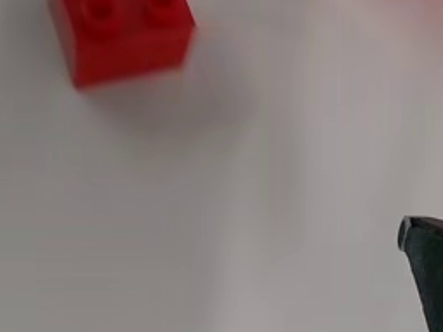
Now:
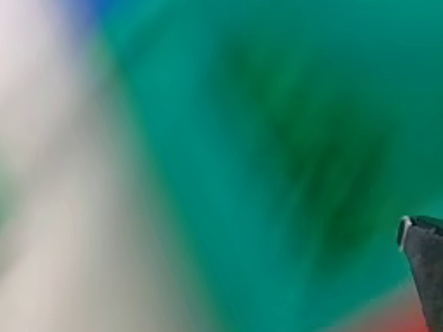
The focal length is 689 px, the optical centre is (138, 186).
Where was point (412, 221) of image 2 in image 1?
on the gripper
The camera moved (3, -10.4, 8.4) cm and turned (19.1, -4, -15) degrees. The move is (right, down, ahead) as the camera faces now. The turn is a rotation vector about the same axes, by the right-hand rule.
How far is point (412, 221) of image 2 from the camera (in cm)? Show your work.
Same point in image 1: it moves with the camera, so can't triangulate
Depth ~ 10.1 cm
